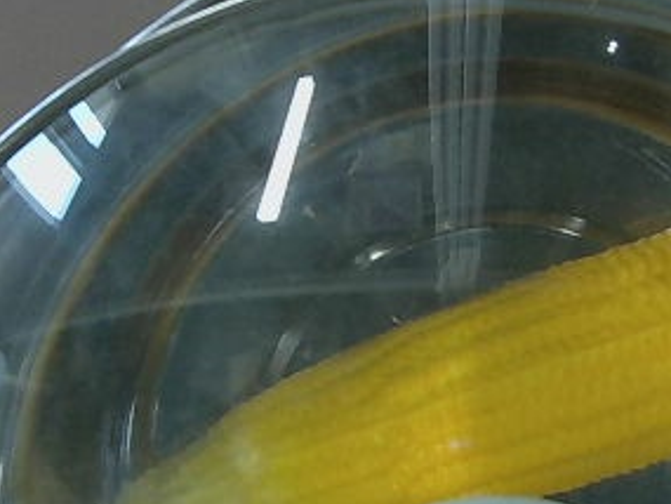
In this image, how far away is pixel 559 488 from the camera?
0.236m

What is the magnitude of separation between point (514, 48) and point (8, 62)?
7.24 inches

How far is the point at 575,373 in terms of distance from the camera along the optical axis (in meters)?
0.233

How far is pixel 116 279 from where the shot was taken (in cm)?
23.0

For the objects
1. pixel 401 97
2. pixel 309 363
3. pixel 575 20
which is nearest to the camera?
pixel 575 20

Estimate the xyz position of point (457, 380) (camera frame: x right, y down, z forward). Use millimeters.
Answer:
(27, 28, 237)

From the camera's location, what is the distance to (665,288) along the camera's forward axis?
23.4 centimetres

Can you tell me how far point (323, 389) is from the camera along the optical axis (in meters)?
0.245

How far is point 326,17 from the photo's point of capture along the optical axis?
0.203 metres

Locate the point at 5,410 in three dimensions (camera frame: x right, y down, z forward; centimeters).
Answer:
(-6.4, 3.1, 21.8)

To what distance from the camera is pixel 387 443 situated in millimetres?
237

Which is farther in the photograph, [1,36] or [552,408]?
[1,36]

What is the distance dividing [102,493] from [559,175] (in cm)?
12.7

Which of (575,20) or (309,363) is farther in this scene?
(309,363)

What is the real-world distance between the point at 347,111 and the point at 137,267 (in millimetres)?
55

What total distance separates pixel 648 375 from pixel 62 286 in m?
0.123

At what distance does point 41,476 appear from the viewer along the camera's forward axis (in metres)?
0.230

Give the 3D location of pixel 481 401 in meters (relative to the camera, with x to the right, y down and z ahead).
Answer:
(0.032, 0.032, 0.235)

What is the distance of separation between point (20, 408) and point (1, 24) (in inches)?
6.23

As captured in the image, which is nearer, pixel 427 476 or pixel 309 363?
pixel 427 476

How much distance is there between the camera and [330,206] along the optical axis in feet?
0.850

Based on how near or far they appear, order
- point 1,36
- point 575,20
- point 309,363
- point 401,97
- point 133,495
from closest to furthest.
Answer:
point 575,20
point 401,97
point 133,495
point 309,363
point 1,36
